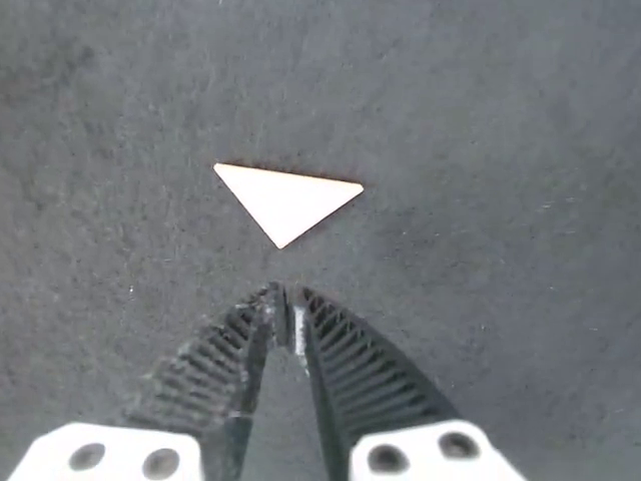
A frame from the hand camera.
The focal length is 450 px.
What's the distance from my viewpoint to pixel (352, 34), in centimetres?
14.7 centimetres
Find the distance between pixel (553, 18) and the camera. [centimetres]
14.8 centimetres
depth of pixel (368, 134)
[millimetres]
157 millimetres
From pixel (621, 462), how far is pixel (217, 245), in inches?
8.2 inches
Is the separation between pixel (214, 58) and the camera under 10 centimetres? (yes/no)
no
